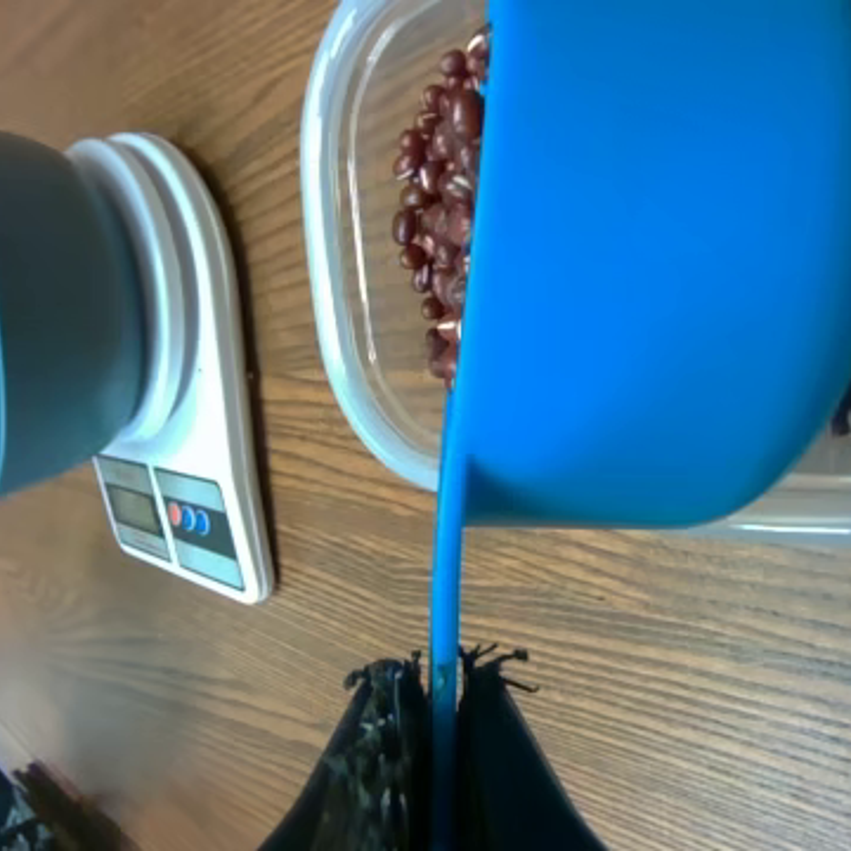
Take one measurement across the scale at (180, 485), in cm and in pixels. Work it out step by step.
Physical size ≈ 21.7 cm
Edge pixels: (135, 134), (191, 579)
Size in the image = √((191 - 135)² + (579 - 134)²) = 449 px
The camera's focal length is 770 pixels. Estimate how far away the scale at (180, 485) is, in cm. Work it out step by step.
Distance from the camera = focal length · physical size / size in the image = 770 · 21.7 / 449 = 37.2 cm
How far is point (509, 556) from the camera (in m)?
0.259
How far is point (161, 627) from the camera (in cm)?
46.7
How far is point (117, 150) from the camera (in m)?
0.333
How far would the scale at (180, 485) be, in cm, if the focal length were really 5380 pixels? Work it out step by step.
Distance from the camera = focal length · physical size / size in the image = 5380 · 21.7 / 449 = 260.0 cm
